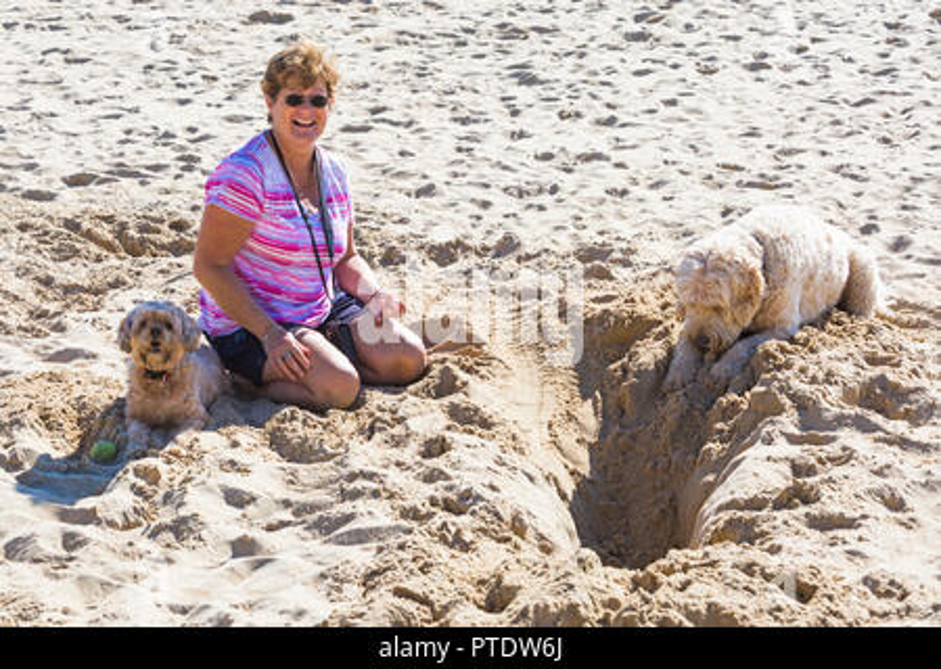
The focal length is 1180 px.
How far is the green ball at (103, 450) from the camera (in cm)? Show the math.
Edges: (89, 451), (117, 450)
True size ≈ 12.0 cm
Apparent size = sqrt((117 - 89)^2 + (451 - 450)^2) = 28 px
Distance = focal length * true size / apparent size = 1180 * 12.0 / 28 = 505.7 cm
